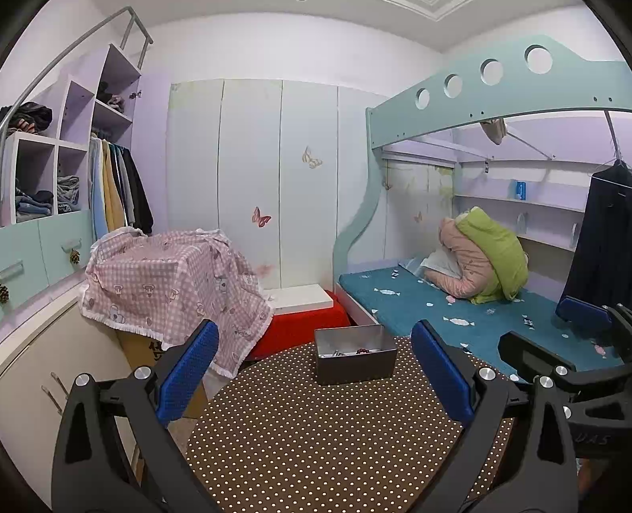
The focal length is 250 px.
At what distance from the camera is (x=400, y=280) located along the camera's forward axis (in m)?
1.64

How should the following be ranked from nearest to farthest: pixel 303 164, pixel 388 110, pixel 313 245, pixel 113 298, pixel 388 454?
pixel 388 454 < pixel 113 298 < pixel 388 110 < pixel 303 164 < pixel 313 245

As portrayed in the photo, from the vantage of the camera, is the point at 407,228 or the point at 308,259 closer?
the point at 308,259

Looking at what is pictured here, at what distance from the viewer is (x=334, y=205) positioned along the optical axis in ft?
5.46

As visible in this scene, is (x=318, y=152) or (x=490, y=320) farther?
(x=318, y=152)

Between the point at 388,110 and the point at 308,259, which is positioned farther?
the point at 308,259

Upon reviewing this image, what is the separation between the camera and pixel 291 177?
154.3 centimetres

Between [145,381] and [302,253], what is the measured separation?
163.2 cm

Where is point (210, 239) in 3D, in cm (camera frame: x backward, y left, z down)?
(-117.5, 53.8, -8.5)

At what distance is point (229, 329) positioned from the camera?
1.17 metres

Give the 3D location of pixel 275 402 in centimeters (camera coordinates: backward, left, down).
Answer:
(-35.7, 6.7, 24.7)

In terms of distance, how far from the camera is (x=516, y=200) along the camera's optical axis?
3.965 feet

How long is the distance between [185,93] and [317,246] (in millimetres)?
1435

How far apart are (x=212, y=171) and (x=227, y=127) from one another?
30.4cm

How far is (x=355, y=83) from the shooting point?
4.876 ft

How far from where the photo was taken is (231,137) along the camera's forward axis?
4.495 ft

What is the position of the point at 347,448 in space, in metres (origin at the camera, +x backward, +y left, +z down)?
(-0.264, -0.045, 0.269)

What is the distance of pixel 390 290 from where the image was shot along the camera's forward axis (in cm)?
150.2

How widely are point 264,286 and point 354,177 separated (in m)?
0.99

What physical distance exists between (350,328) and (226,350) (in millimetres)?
821

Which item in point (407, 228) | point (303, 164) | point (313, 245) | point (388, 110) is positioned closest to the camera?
point (388, 110)

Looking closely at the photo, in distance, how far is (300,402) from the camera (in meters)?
0.36

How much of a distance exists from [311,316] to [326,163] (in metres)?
1.00
